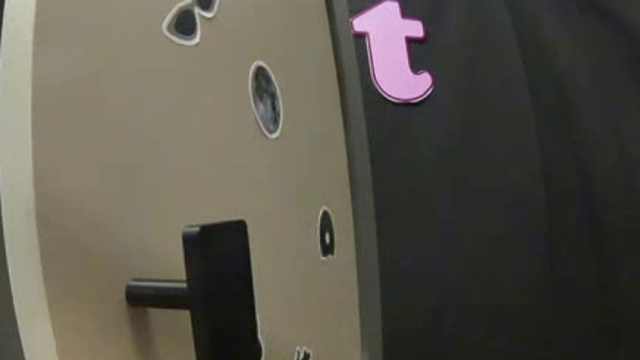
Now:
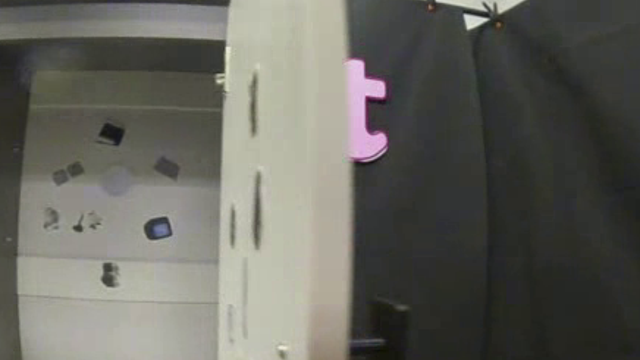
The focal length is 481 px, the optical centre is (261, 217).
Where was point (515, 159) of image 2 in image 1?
[560, 93]
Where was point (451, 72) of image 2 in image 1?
[483, 10]
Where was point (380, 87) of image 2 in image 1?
[418, 27]
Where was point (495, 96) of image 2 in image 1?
[528, 31]
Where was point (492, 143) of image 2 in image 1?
[533, 79]
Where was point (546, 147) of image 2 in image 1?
[589, 79]
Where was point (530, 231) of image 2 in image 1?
[586, 165]
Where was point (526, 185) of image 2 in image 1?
[575, 119]
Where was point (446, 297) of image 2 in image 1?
[512, 240]
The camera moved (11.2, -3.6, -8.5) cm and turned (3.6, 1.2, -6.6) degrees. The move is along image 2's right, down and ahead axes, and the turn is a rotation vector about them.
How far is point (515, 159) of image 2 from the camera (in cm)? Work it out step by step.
In image 1: (560, 93)
Lens distortion: too large to triangulate
Depth by eye ≈ 118.8 cm
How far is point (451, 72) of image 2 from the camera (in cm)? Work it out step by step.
In image 1: (483, 10)
Lens distortion: too large to triangulate
Depth by eye ≈ 129.0 cm
